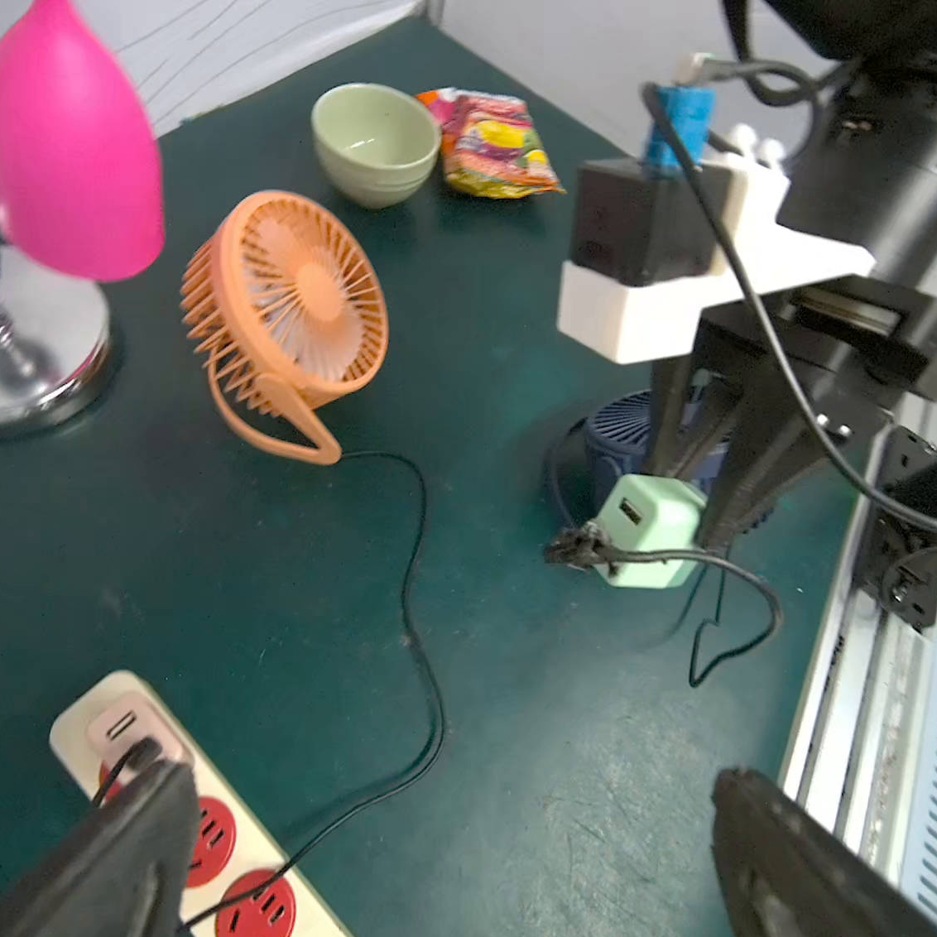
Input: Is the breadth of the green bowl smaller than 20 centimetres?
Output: Yes.
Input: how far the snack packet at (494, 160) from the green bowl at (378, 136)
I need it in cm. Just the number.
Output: 11.3
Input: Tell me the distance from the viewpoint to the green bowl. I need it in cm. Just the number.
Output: 53.3
